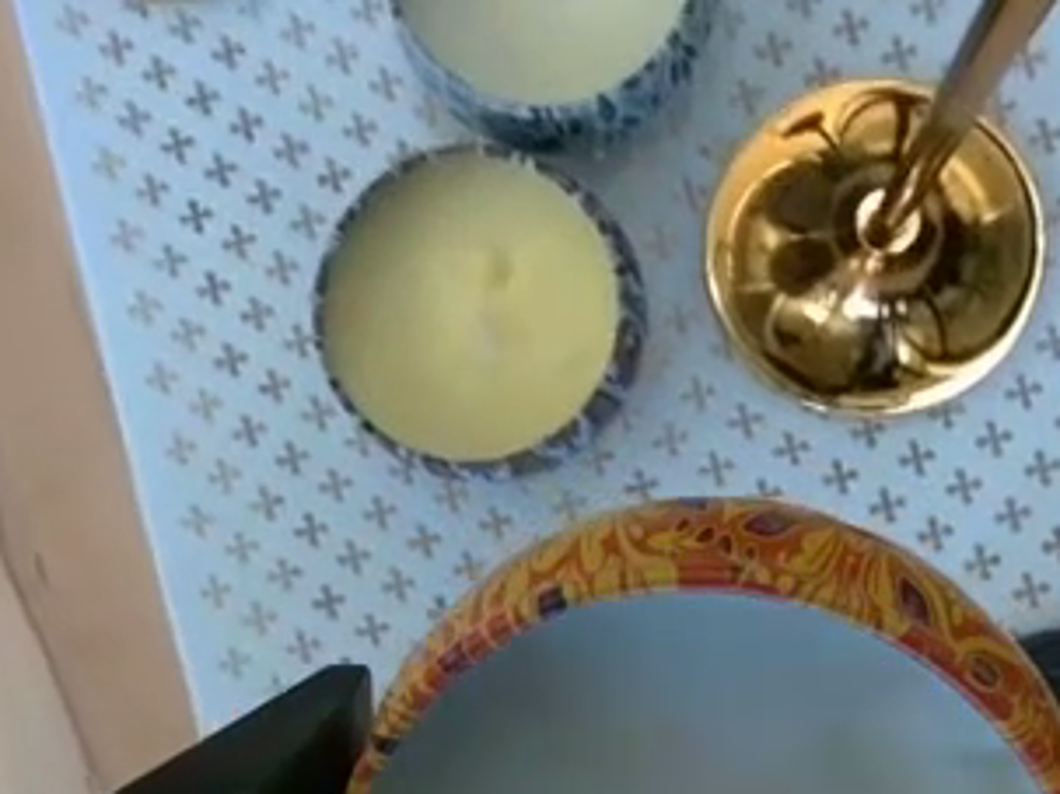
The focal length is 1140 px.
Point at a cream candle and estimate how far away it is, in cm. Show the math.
Location: (481, 281)
Edge pixels: (336, 245), (629, 378)
Size in the image = √((629 − 336)² + (378 − 245)²) = 322 px
Actual size ≈ 6.0 cm
Distance from the camera = focal length × actual size ÷ size in the image = 1140 × 6.0 ÷ 322 = 21.2 cm
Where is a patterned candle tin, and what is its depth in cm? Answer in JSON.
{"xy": [543, 127], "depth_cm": 20.9}
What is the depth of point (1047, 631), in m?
0.231
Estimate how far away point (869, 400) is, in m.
0.224
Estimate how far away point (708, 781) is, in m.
0.094
